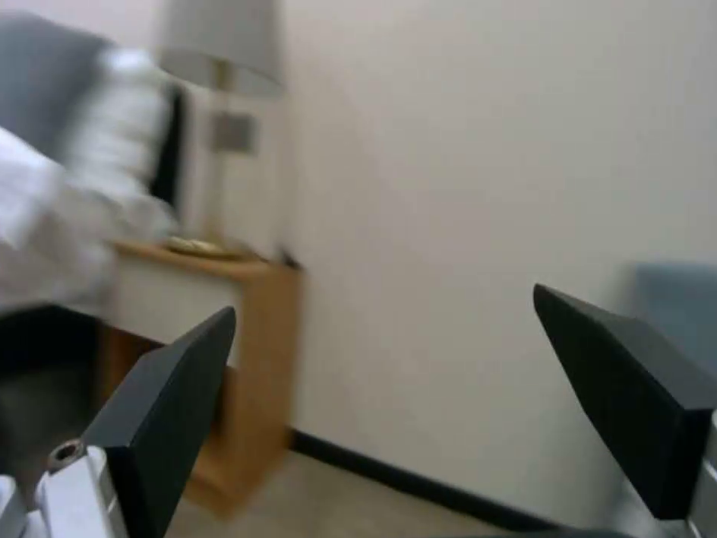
Operator: If I'm looking through this camera, how far away is the spot at pixel 176,226? Reply in plain English.
Robot: The camera is separated from the spot at pixel 176,226 by 1246 mm.
Operator: How much distance lies between the spot at pixel 176,226 and the spot at pixel 51,217, point to point? Reply in plain English.
Robot: The spot at pixel 176,226 and the spot at pixel 51,217 sit about 531 mm from each other.
Operator: Farther one, the spot at pixel 64,195 or the spot at pixel 517,213? Reply in plain English.
Robot: When the spot at pixel 64,195 and the spot at pixel 517,213 are compared by camera distance, the farther is the spot at pixel 517,213.
